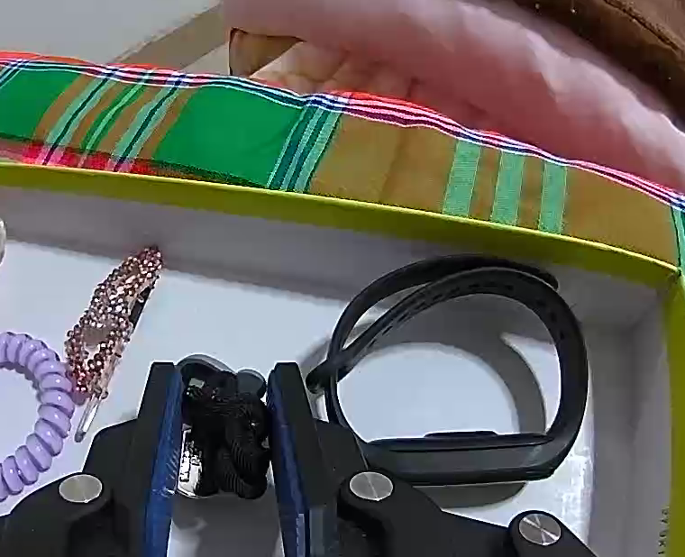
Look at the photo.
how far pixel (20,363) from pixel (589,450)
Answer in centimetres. Measured point to point, pixel (20,363) and pixel (589,450) are 16.0 centimetres apart.
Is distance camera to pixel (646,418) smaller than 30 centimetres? Yes.
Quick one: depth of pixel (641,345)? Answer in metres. Pixel (641,345) has a depth from the camera of 0.133 metres.
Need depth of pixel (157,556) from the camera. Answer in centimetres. Pixel (157,556) lies at roughly 7.0 centimetres from the camera.
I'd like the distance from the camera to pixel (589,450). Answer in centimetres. Relative to the camera, pixel (589,450) sits at a depth of 13.1 centimetres.
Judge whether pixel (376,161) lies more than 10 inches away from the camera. No.
